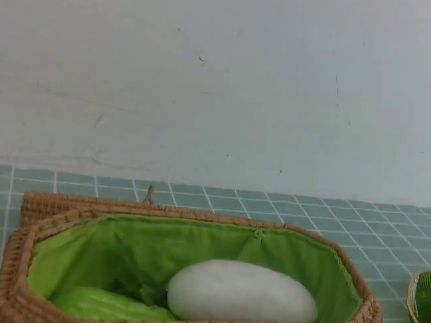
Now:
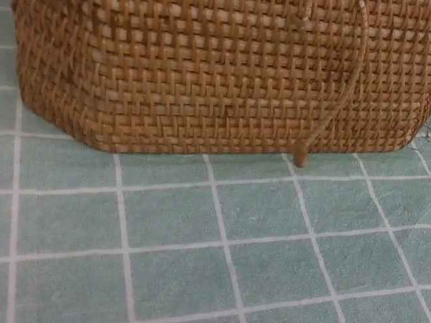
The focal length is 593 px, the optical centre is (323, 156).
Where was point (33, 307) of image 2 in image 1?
out of view
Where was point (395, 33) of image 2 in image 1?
out of view
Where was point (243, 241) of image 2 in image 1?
out of view
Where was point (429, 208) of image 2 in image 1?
out of view
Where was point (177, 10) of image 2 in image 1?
out of view
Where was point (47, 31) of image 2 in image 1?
out of view
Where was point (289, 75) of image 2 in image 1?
out of view
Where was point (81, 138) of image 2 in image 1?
out of view
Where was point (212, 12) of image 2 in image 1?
out of view
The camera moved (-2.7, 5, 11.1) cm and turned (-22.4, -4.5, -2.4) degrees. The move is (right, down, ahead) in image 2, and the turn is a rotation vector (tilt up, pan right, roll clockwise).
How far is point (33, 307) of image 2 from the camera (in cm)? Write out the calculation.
Same point in image 1: out of view, so can't triangulate
Depth ≈ 25.5 cm
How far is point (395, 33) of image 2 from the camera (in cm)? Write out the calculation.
Same point in image 1: out of view, so can't triangulate
Depth ≈ 31.4 cm
